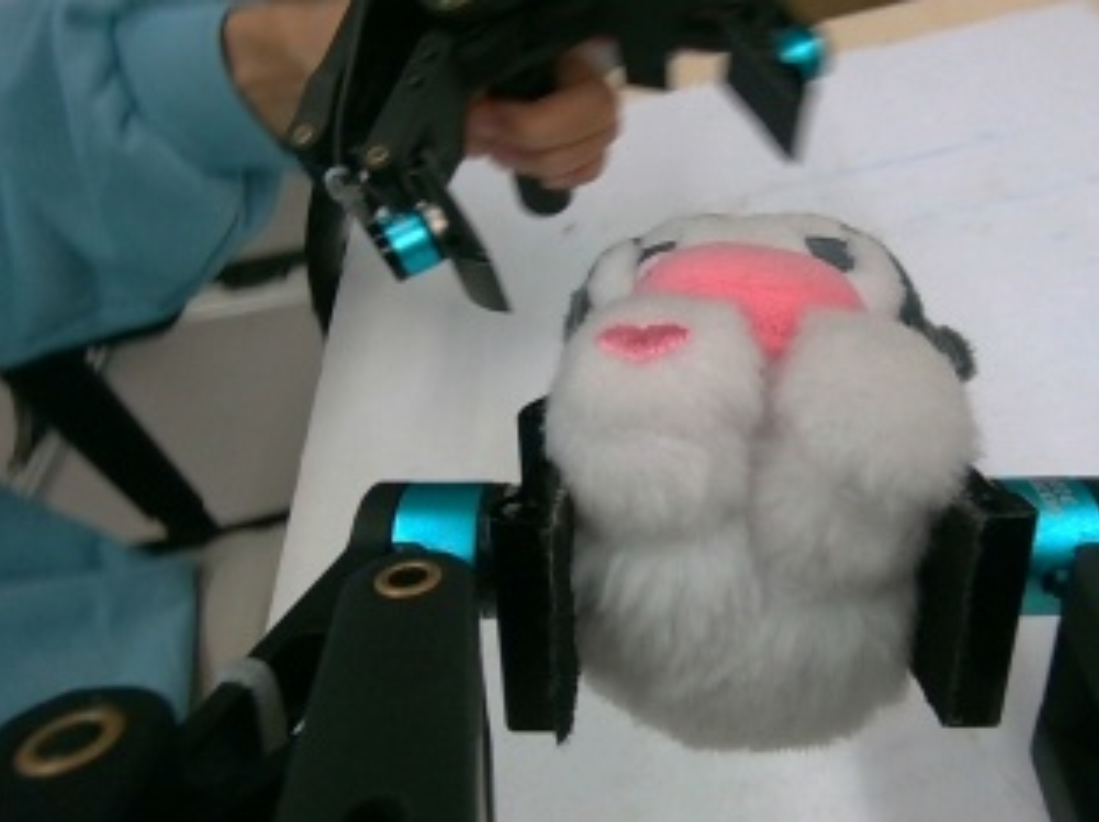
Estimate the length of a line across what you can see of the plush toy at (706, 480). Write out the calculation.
Physical span ≈ 4.2 cm
Opposite edges: (565, 480), (960, 480)
Span in pixels = 960 - 565 = 395 px
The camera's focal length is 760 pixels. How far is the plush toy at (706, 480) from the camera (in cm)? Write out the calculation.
Depth = focal length × physical span / span in pixels = 760 × 4.2 / 395 = 8.1 cm
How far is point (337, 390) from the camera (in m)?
0.401
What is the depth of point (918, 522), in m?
0.082
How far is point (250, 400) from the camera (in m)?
1.427
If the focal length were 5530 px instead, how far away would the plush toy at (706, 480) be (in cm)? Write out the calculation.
Depth = focal length × physical span / span in pixels = 5530 × 4.2 / 395 = 58.8 cm
